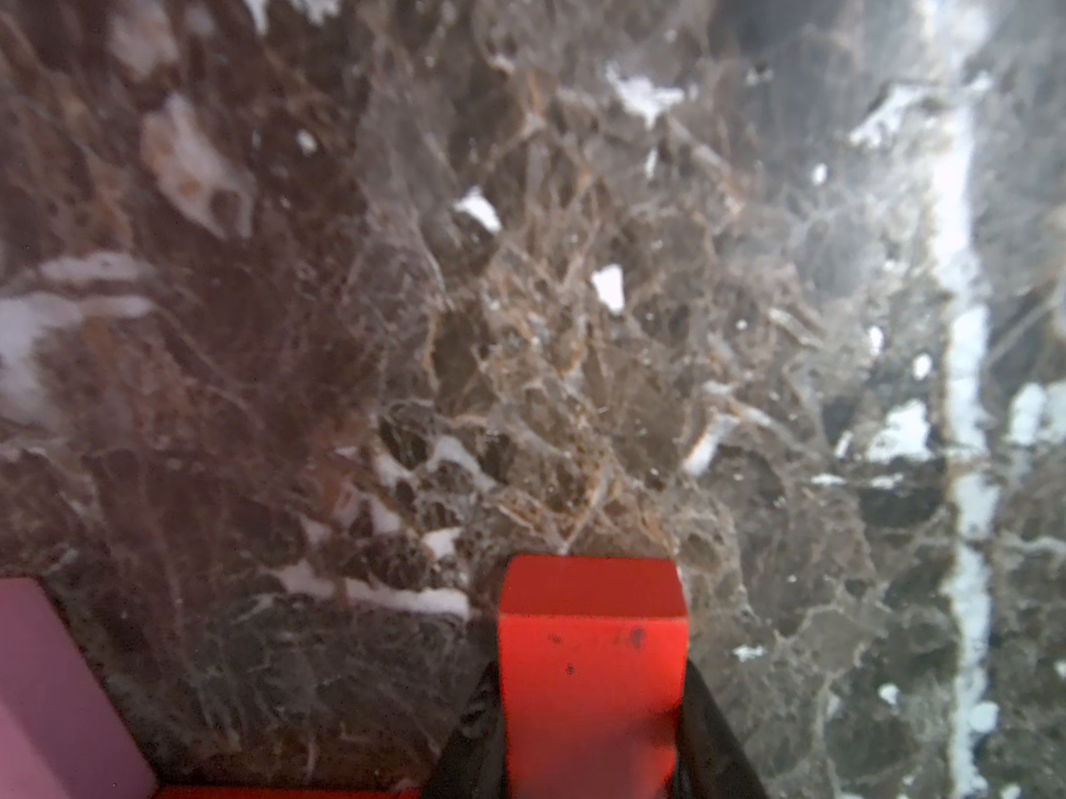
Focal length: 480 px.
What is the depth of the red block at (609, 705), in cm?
7.9
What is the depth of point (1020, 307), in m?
0.067
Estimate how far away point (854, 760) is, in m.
0.105
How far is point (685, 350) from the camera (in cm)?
7.2
